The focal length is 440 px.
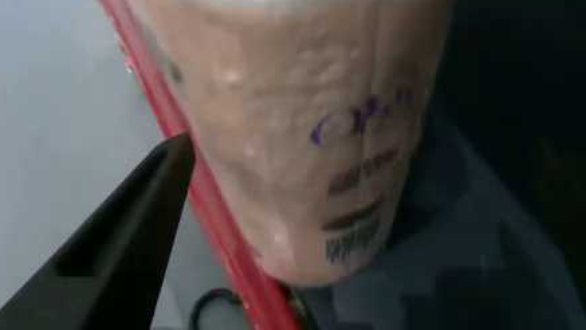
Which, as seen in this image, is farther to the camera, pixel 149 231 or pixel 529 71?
pixel 529 71

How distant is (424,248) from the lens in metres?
0.235

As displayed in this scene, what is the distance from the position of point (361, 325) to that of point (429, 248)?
54mm

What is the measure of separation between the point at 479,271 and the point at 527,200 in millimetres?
52

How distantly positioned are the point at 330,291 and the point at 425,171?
0.296 ft

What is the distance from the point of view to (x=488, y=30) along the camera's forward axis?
30.9 centimetres

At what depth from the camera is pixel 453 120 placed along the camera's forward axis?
273 millimetres

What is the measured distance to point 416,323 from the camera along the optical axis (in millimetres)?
218

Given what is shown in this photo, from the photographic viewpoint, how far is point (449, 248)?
9.16 inches

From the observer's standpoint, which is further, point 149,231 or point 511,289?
point 511,289

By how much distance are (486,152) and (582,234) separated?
175 millimetres

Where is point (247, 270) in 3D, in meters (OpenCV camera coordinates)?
(-0.023, 0.057, 0.244)

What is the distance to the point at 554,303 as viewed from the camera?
0.212m

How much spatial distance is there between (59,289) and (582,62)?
12.72 inches

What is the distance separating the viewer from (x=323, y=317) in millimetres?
226

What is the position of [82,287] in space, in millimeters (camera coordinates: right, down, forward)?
(-35, 21, 78)

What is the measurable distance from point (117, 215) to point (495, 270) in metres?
0.198

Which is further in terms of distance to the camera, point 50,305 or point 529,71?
point 529,71

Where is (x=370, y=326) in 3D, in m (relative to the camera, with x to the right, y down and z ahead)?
(0.040, 0.081, 0.220)

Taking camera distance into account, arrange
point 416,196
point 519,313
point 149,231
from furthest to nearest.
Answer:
1. point 416,196
2. point 519,313
3. point 149,231

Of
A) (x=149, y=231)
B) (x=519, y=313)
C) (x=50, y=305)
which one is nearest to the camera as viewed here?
(x=50, y=305)

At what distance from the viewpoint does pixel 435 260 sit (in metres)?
0.231

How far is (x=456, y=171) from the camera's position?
0.837ft
